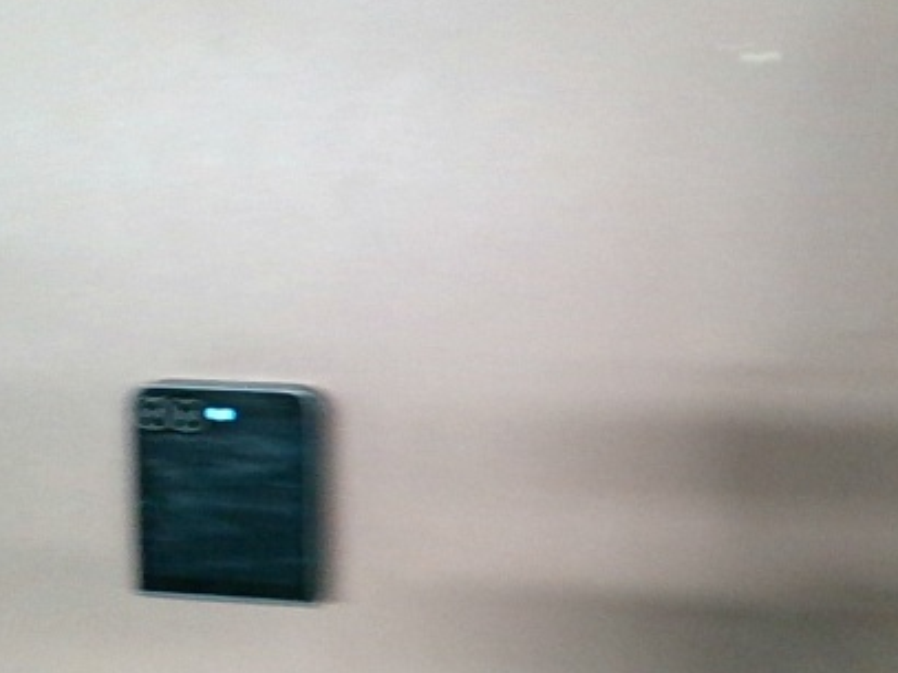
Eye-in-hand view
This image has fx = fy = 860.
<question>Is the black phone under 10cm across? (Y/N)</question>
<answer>Y</answer>
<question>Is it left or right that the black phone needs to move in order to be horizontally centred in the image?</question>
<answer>right</answer>
